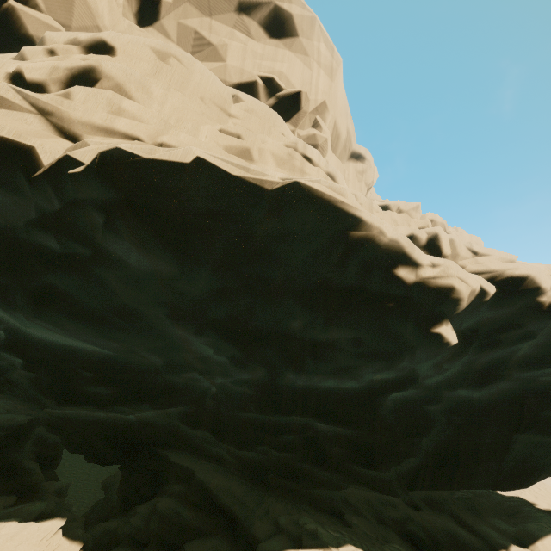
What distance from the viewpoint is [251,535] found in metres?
8.39

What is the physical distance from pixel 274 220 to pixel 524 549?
14252 mm

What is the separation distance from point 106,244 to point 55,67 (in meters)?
4.58

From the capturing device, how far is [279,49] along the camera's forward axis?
62.6 feet

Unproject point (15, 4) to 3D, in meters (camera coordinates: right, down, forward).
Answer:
(-11.57, -12.02, 12.23)

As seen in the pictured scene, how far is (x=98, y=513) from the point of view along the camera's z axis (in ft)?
46.3

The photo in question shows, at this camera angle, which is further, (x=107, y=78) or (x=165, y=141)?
(x=107, y=78)

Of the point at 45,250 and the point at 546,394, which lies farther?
the point at 546,394

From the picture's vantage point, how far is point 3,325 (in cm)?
854

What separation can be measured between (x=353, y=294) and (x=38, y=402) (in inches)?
443

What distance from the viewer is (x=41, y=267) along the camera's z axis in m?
5.75

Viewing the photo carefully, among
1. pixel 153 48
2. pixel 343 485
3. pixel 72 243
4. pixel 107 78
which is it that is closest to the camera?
pixel 72 243

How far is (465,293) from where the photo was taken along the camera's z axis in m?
6.39

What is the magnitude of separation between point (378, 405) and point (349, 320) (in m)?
4.21

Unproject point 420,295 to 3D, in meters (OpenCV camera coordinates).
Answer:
(3.35, 0.47, 6.37)

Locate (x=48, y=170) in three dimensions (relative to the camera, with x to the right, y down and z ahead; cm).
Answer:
(-405, -188, 491)

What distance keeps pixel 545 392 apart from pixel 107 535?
16411mm

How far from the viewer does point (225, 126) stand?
8.51 meters

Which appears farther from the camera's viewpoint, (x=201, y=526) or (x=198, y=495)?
(x=198, y=495)

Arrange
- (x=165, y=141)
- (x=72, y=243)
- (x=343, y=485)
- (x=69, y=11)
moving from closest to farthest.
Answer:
(x=72, y=243), (x=165, y=141), (x=343, y=485), (x=69, y=11)

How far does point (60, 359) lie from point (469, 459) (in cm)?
1556

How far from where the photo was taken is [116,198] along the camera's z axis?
4.82 m

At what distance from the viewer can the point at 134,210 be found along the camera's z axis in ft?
15.8
